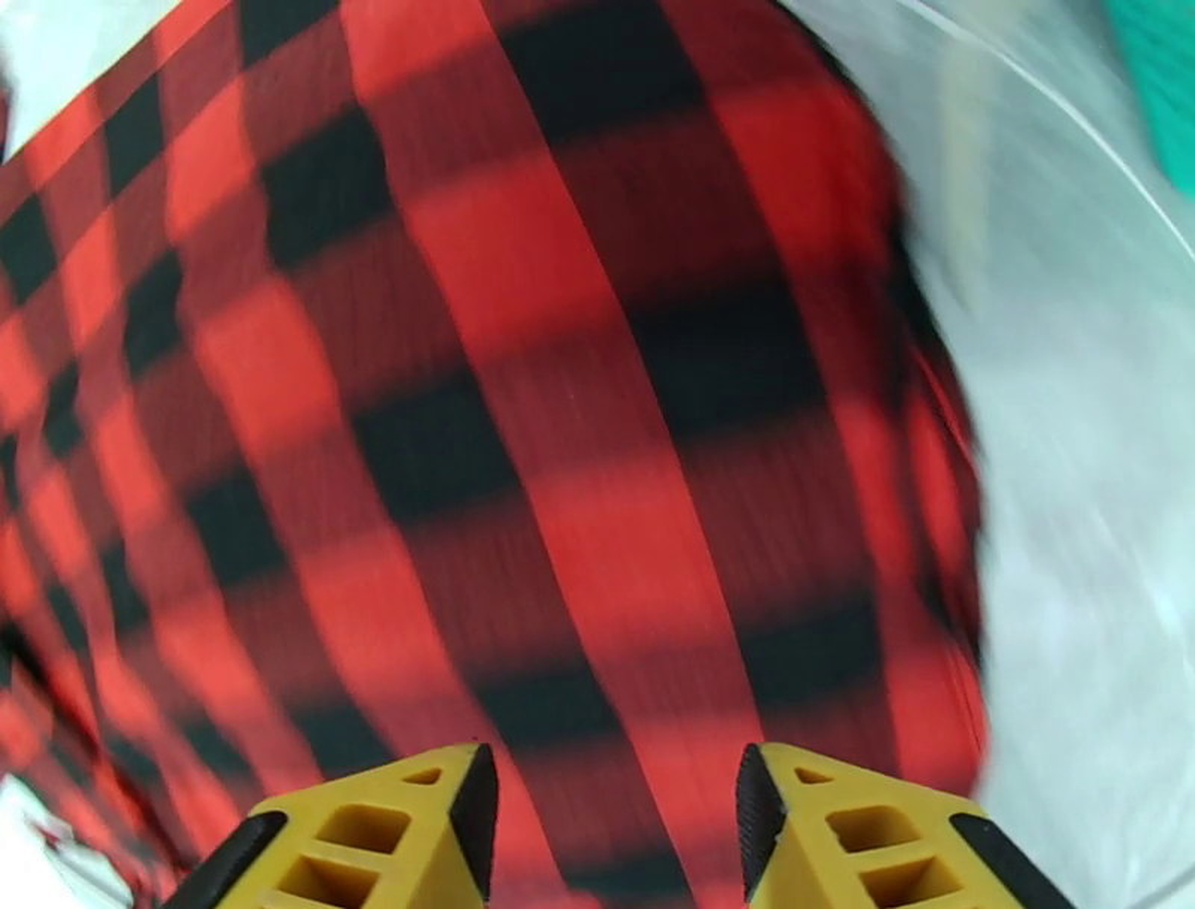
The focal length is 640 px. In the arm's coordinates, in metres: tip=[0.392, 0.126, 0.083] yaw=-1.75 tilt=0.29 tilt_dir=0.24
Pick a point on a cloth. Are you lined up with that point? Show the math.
Cloth: pixel (495, 449)
Going straight down, the gripper lands at: (658, 593)
Offset right in the image: about -0.040 m
Offset up in the image: about 0.037 m
Image right, in the arm's axes = (cos(yaw), sin(yaw)) = (cos(-1.75), sin(-1.75)) = (-0.178, -0.984)
Image up, in the arm's axes = (-sin(yaw), cos(yaw)) = (0.984, -0.178)
Move = offset right * image right + offset up * image up = -0.040 * (-0.178, -0.984) + 0.037 * (0.984, -0.178) = (0.044, 0.033) m
New position = tip + move = (0.392, 0.126) + (0.044, 0.033) = (0.436, 0.159) m
Distance to move = sqrt(0.044^2 + 0.033^2) = 0.055 m
Lined up (within 0.02 m)? 0.055 >= 0.02, so no
